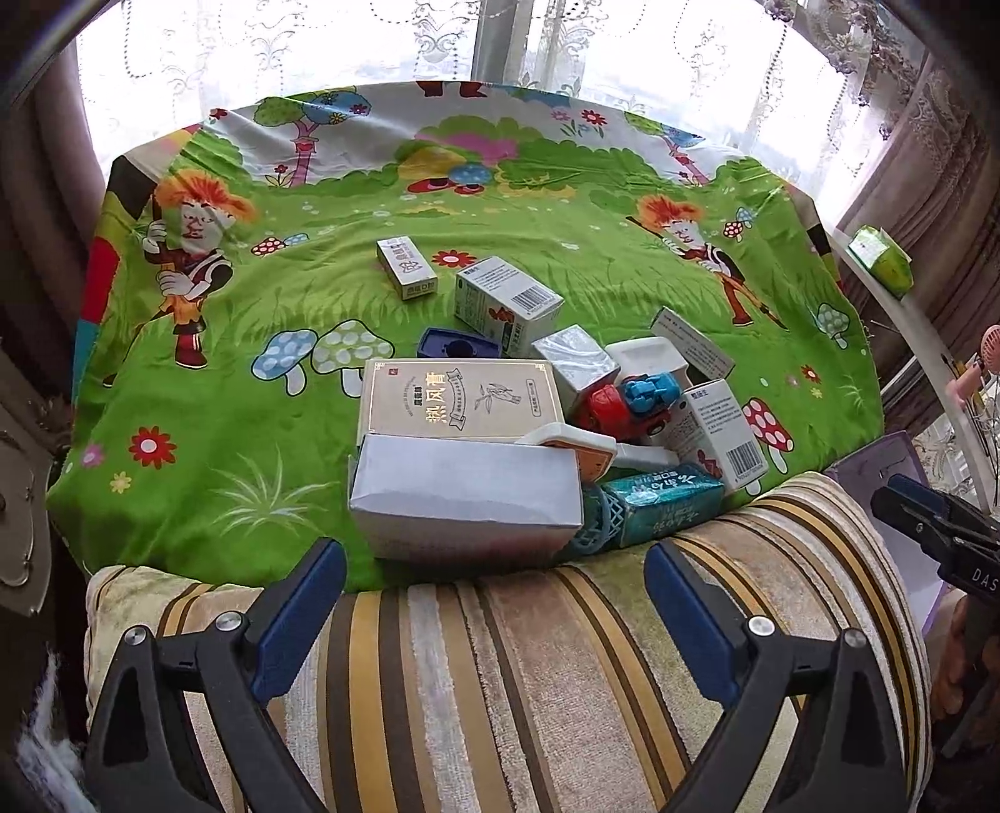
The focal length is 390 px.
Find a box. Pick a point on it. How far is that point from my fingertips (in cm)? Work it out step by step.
Where the fingertips would meet: at (492, 533), depth ≈ 13.1 cm
Box: at (432, 501), depth ≈ 13.6 cm
Forward = object depth − fingertip depth = 13.6 − 13.1 = 0.5 cm
Right of the fingertips ≈ -2.2 cm
Down from the fingertips ≈ -1.0 cm
Straight-line distance = √(forward² + right² + down²) = √(0.5² + (-2.2)² + (-1.0)²) = 2.5 cm
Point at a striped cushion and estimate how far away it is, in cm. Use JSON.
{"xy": [547, 690], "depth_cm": 10.3}
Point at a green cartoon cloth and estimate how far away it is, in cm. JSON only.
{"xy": [213, 441], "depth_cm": 18.9}
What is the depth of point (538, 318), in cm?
23.4
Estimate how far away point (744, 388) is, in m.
0.288
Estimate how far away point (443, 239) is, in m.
0.339
